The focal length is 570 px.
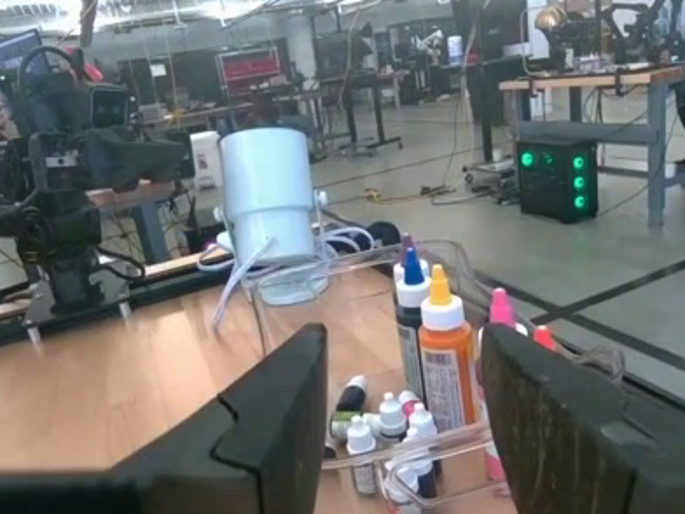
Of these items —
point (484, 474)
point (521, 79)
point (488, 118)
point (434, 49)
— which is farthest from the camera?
point (434, 49)

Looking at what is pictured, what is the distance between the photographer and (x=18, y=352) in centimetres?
67.6

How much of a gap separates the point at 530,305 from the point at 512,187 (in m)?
1.747

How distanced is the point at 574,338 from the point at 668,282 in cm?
63.7

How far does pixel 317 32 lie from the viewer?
4751 millimetres

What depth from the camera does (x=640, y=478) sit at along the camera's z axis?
5.9 centimetres

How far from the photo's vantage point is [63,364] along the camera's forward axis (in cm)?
62.0

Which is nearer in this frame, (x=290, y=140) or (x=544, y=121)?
(x=290, y=140)

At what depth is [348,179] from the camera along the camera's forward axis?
454.6 cm

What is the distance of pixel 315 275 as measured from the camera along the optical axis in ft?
2.268

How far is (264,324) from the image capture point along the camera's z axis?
631 millimetres

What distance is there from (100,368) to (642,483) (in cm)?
61.2

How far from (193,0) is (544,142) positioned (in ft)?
9.806

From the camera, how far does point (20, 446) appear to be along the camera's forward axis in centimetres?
47.4

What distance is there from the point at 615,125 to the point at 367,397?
3115mm

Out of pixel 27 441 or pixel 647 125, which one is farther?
pixel 647 125

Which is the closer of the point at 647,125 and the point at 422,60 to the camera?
the point at 647,125

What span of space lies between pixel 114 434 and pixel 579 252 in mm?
2754

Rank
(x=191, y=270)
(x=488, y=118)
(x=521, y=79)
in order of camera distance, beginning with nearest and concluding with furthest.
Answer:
(x=191, y=270) → (x=521, y=79) → (x=488, y=118)

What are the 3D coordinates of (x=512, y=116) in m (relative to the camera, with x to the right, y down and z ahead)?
(1.199, -0.987, 3.965)

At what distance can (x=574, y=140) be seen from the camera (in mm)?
3173

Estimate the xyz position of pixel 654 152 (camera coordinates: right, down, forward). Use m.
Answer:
(1.621, -0.540, 2.893)

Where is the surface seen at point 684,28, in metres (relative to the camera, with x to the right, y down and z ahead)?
(1.840, -1.227, 2.986)
